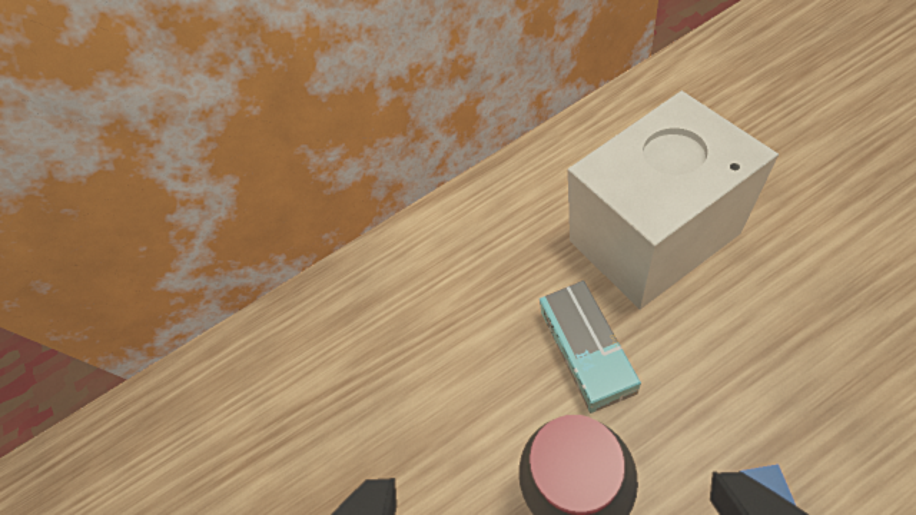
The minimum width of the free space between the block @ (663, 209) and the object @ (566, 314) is 2 cm.
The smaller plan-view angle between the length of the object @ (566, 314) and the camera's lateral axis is 71 deg.
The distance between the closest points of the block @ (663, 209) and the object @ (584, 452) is 8 cm.
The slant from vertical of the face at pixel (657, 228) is 90 deg.
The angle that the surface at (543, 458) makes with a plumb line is 90 deg.
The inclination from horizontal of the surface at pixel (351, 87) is 90 deg.
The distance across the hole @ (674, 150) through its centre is 3 cm.
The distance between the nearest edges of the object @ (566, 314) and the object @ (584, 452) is 2 cm.
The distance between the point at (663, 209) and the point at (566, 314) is 7 cm.
